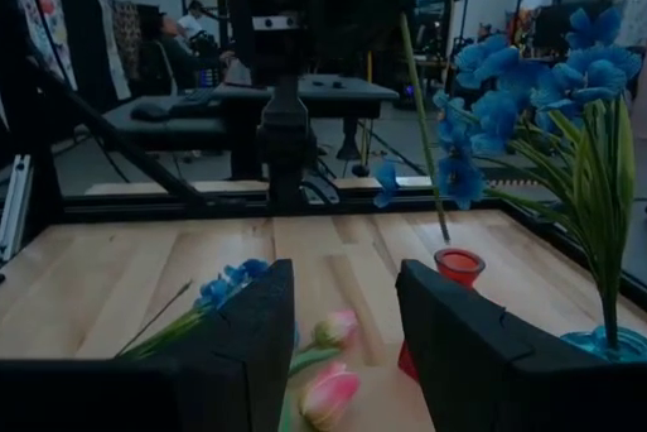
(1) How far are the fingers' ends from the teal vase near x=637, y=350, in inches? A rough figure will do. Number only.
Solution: 9
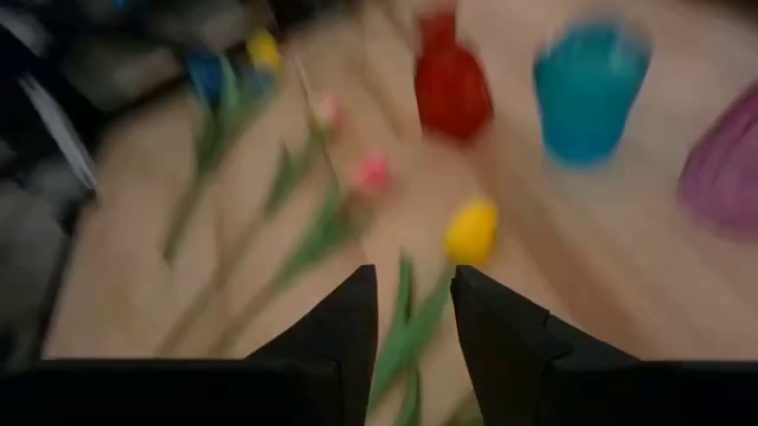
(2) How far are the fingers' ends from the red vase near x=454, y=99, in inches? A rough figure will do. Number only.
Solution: 10
